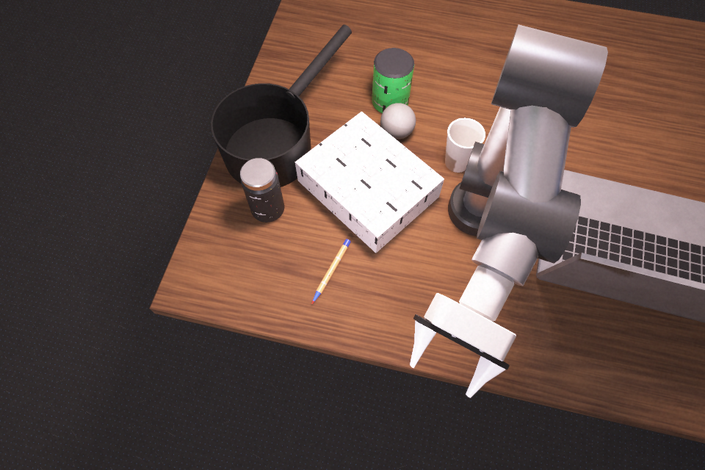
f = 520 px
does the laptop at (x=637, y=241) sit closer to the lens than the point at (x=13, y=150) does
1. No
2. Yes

2

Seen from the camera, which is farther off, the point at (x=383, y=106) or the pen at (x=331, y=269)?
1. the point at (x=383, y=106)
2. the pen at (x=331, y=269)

1

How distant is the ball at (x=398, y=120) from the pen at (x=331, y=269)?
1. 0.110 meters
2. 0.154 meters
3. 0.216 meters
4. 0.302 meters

4

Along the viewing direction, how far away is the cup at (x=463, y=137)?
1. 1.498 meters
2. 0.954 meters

2

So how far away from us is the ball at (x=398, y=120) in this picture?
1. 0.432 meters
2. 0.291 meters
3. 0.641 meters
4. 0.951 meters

4

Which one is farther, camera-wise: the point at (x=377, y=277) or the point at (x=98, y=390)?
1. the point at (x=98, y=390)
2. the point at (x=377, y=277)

1

